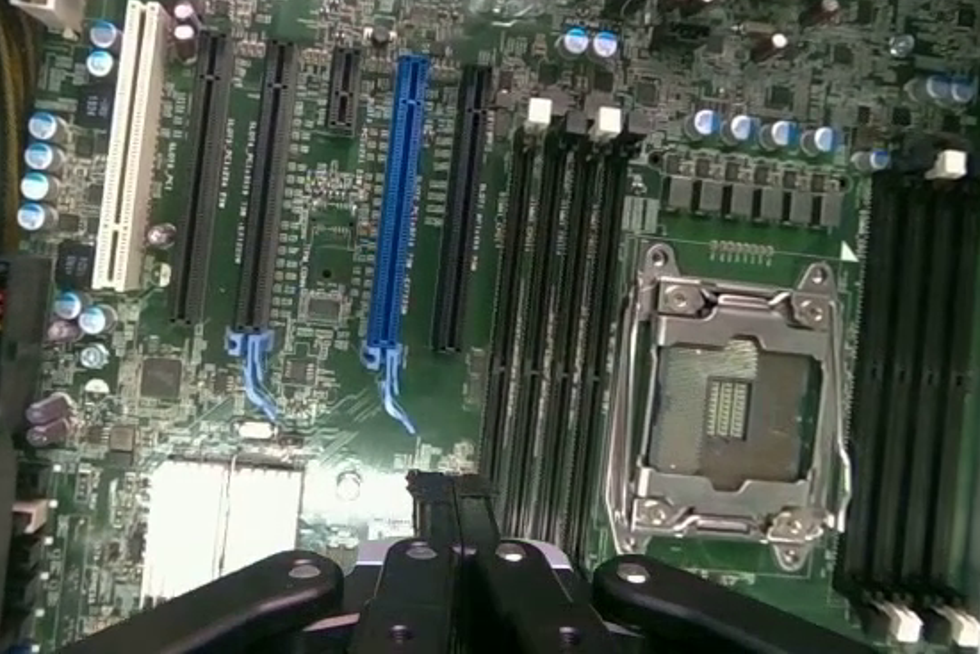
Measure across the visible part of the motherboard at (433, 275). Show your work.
Physical size ≈ 29.8 cm
Endpoints: (57, 271), (973, 281)
Size in pixels = sqrt((973 - 57)^2 + (281 - 271)^2) = 916 px
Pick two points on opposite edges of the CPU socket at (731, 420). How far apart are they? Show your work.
Physical size ≈ 8.3 cm
Endpoints: (718, 537), (747, 284)
Size in pixels = sqrt((747 - 718)^2 + (537 - 284)^2) = 255 px
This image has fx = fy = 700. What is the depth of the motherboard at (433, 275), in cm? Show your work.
Distance from the camera = focal length * physical size / size in pixels = 700 * 29.8 / 916 = 22.8 cm
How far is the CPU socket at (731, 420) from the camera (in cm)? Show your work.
Distance from the camera = focal length * physical size / size in pixels = 700 * 8.3 / 255 = 22.8 cm
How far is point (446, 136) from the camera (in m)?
0.224
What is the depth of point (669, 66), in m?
0.231
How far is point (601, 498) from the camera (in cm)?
22.6
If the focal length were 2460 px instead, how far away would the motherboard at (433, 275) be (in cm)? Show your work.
Distance from the camera = focal length * physical size / size in pixels = 2460 * 29.8 / 916 = 80.0 cm
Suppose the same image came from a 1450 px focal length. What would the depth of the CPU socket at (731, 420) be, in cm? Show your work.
Distance from the camera = focal length * physical size / size in pixels = 1450 * 8.3 / 255 = 47.2 cm
